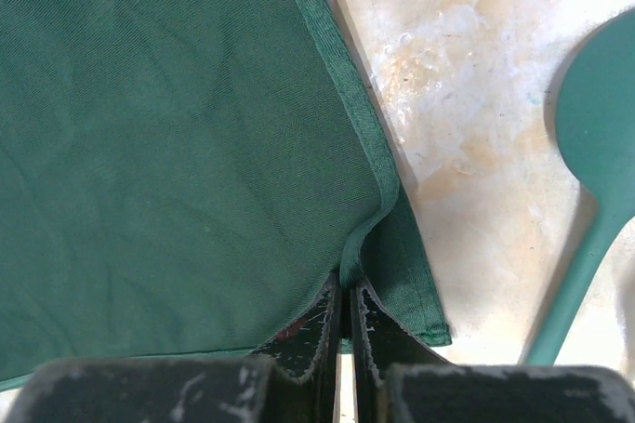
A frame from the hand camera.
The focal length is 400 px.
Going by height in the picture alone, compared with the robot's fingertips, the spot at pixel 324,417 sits lower.
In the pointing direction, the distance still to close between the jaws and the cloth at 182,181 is 3.6cm.
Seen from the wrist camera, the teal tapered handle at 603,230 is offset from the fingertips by 6.9cm right.
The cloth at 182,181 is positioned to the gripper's left.
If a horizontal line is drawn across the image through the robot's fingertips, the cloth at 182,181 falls above it.
